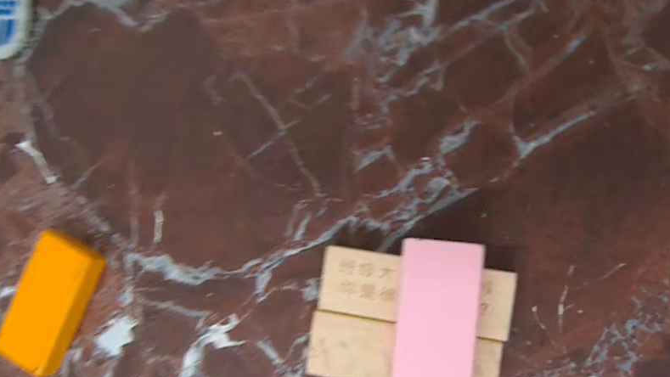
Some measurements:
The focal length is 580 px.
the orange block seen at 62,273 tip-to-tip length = 60 millimeters
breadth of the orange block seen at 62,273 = 32 millimeters
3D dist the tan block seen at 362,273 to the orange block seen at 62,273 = 137 millimeters
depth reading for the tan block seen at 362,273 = 231 millimeters
